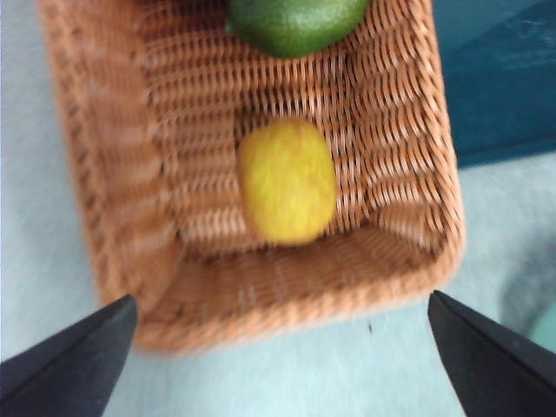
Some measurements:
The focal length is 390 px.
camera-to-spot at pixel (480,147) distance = 290mm
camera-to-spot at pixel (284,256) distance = 255mm
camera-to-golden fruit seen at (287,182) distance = 213mm
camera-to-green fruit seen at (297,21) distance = 215mm
